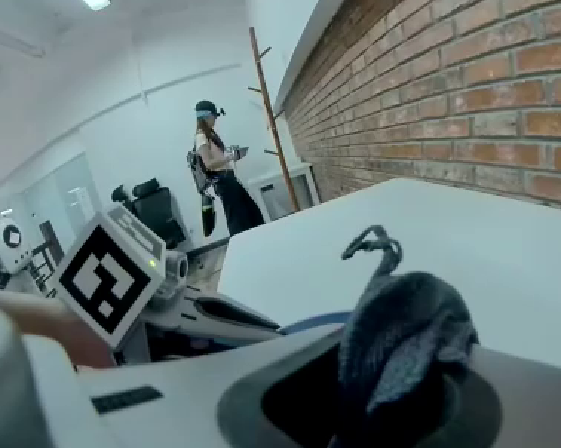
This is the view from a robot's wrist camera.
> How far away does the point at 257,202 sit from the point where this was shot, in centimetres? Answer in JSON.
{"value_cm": 215.2}
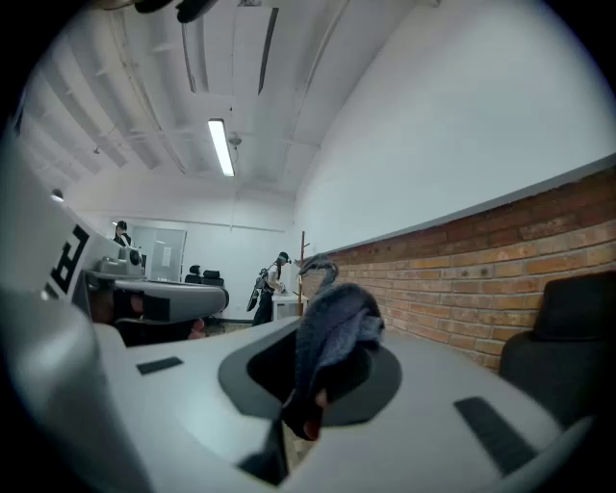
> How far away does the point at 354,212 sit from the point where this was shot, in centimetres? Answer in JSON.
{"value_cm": 106.8}
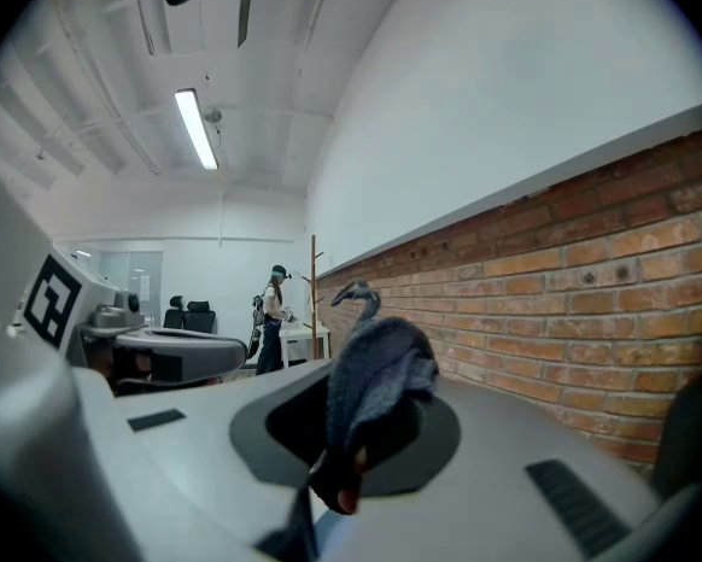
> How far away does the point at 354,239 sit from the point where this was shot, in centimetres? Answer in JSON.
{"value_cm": 113.3}
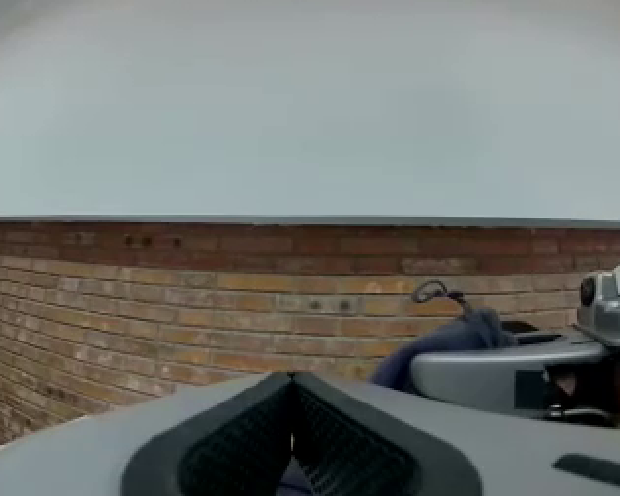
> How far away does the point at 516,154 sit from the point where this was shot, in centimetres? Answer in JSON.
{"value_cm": 73.6}
